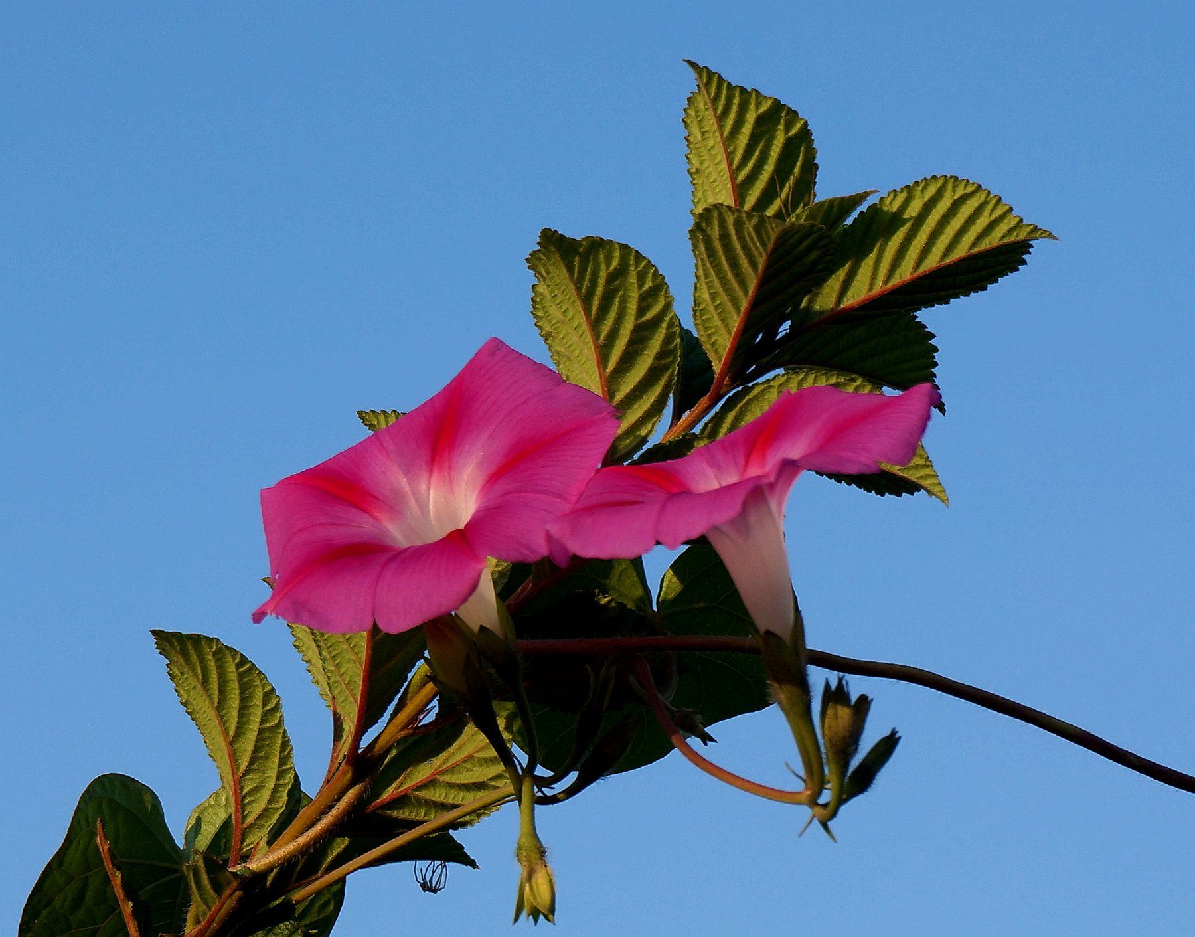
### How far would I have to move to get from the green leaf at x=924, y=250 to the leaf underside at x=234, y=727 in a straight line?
14.0 cm

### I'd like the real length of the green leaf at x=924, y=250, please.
4.1 cm

